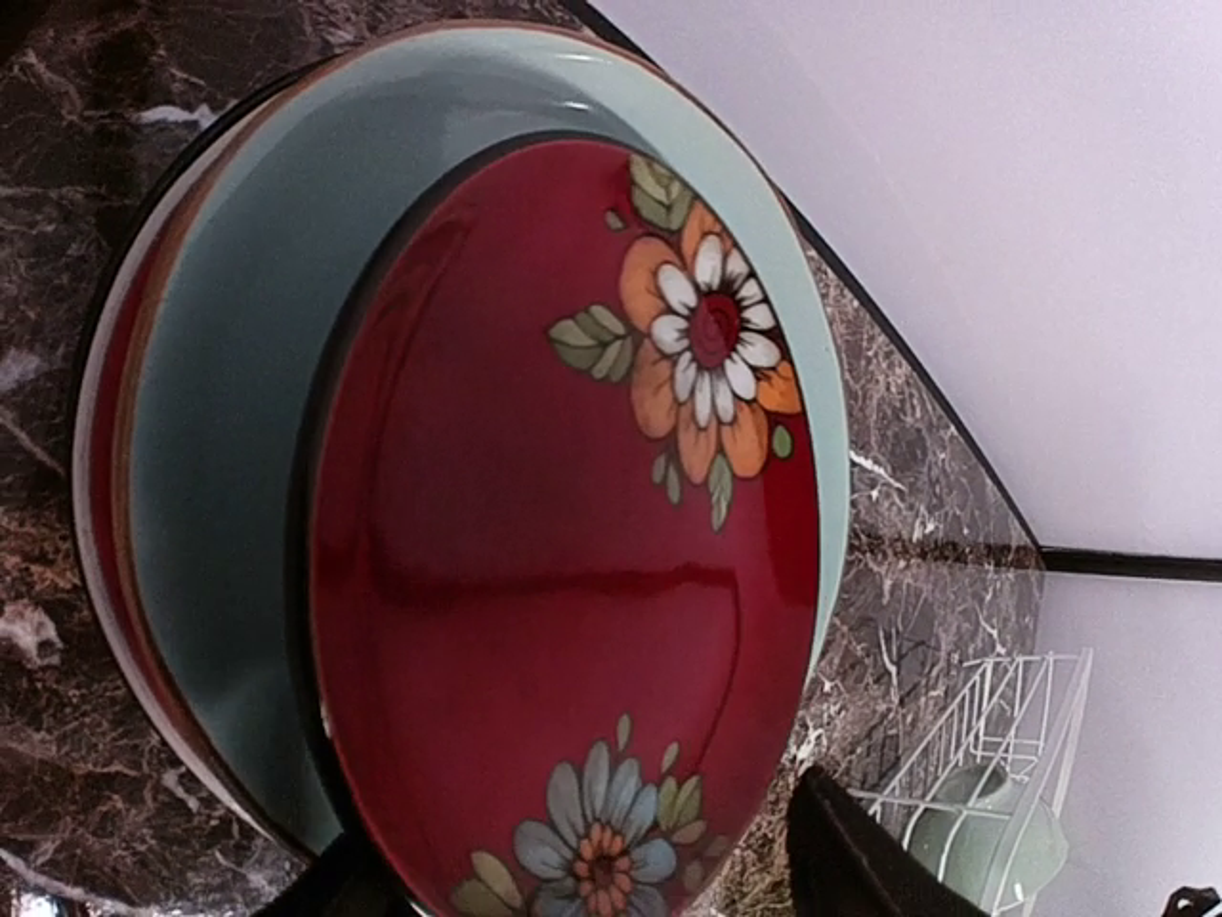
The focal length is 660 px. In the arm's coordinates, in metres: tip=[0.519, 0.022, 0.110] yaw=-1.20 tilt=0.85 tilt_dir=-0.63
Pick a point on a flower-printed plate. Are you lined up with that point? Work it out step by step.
Flower-printed plate: pixel (558, 553)
Going straight down, the gripper lands at: (550, 778)
Gap right in the image ≈ 0.010 m
Gap up in the image ≈ 0.038 m
Image right, in the arm's axes = (cos(yaw), sin(yaw)) = (cos(-1.20), sin(-1.20)) = (0.362, -0.932)
Image up, in the arm's axes = (-sin(yaw), cos(yaw)) = (0.932, 0.362)
Move = gap right × image right + gap up × image up = 0.010 × (0.362, -0.932) + 0.038 × (0.932, 0.362) = (0.039, 0.004) m
Target = tip + move = (0.519, 0.022) + (0.039, 0.004) = (0.558, 0.026) m
Distance to move = √(0.039² + 0.004²) = 0.039 m
Lined up (within 0.02 m)? 0.039 ≥ 0.02, so no
